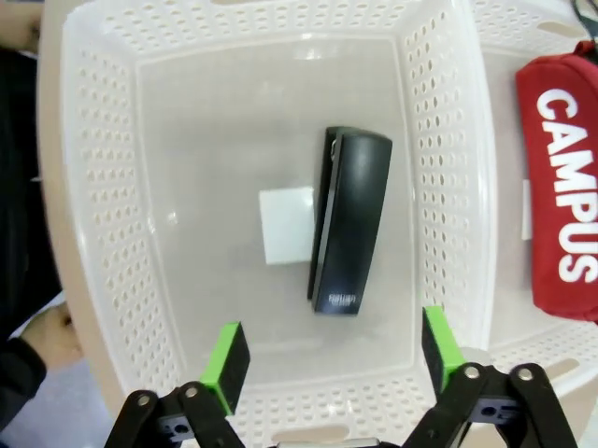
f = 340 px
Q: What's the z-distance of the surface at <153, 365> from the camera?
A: about 7.7 inches
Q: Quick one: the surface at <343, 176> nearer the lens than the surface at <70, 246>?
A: yes
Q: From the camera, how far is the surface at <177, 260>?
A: about 8.8 inches
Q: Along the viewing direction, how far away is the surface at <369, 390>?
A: about 9.3 inches
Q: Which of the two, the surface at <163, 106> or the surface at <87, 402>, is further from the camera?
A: the surface at <87, 402>
